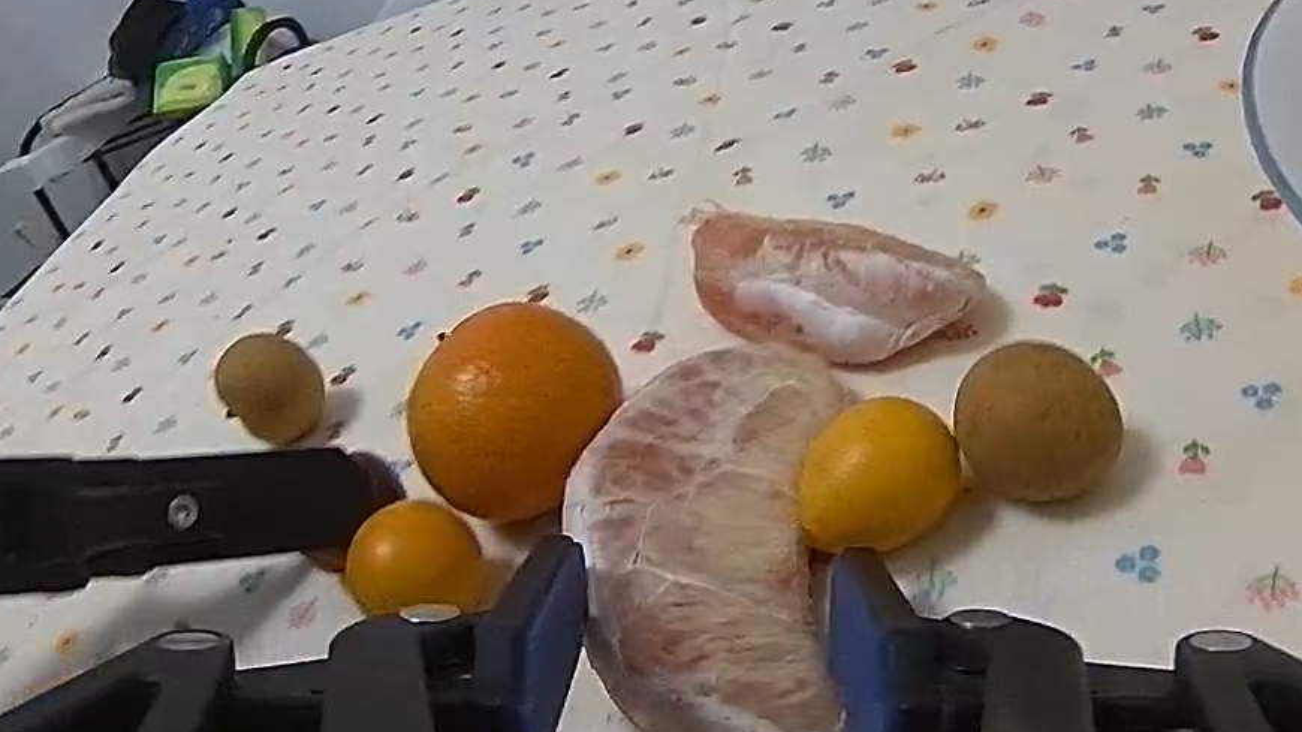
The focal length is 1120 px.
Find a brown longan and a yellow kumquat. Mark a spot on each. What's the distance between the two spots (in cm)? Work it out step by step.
Brown longan: at (1036, 419), depth ~ 16.9 cm
Yellow kumquat: at (880, 469), depth ~ 17.3 cm
Offset in the image plane ~ 2.5 cm
Depth offset = 17.3 - 16.9 = 0.4 cm
Distance = sqrt(offset in the image plane**2 + depth offset**2) = sqrt(2.5**2 + 0.4**2) = 2.5 cm
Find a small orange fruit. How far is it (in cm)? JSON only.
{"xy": [413, 553], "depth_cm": 17.5}
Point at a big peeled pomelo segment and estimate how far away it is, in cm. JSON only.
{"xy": [704, 539], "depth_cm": 15.0}
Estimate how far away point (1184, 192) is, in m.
0.235
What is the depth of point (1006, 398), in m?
0.172
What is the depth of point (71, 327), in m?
0.377
